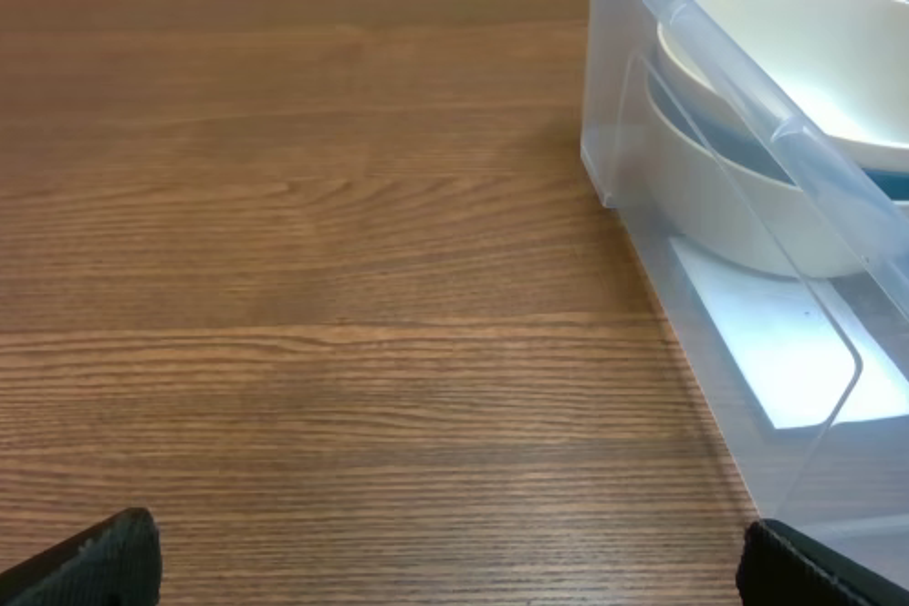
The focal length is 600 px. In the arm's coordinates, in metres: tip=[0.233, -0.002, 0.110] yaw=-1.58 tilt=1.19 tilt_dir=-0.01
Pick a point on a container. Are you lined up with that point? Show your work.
Container: at (807, 345)
Spot straight below the gripper: below the picture
Gap right in the picture ≈ 0.166 m
Gap up in the picture ≈ 0.142 m
Picture right, in the arm's axes = (cos(yaw), sin(yaw)) = (cos(-1.58), sin(-1.58)) = (-0.009, -1.000)
Picture up, in the arm's axes = (-sin(yaw), cos(yaw)) = (1.000, -0.009)
Move = gap right · picture right + gap up · picture up = 0.166 · (-0.009, -1.000) + 0.142 · (1.000, -0.009) = (0.141, -0.167) m
New position = tip + move = (0.233, -0.002) + (0.141, -0.167) = (0.374, -0.169) m
Distance to move = √(0.141² + (-0.167)²) = 0.219 m
Lined up (within 0.02 m)? 0.219 ≥ 0.02, so no
